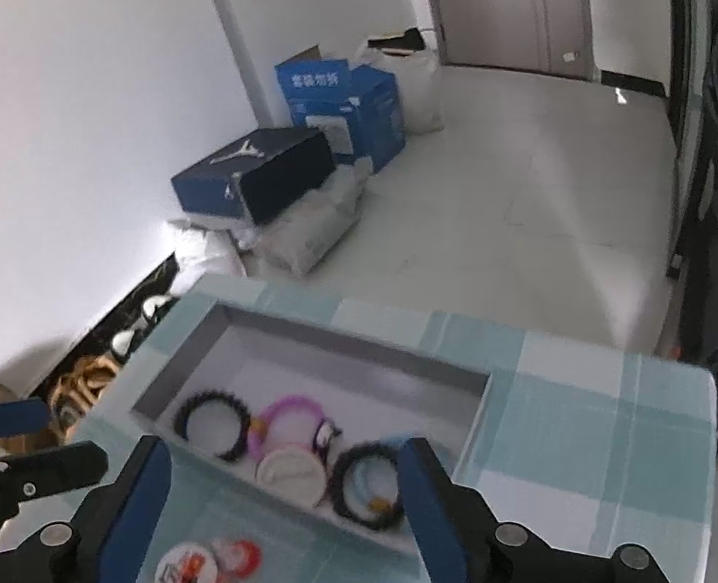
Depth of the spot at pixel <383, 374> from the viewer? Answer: 25.6 centimeters
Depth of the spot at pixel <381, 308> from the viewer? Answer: 34.1 centimeters
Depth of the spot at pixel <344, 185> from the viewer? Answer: 114.4 centimeters
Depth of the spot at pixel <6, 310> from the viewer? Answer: 74.4 centimeters
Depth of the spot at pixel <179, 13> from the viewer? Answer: 93.6 centimeters
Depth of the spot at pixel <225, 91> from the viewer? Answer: 114.0 centimeters
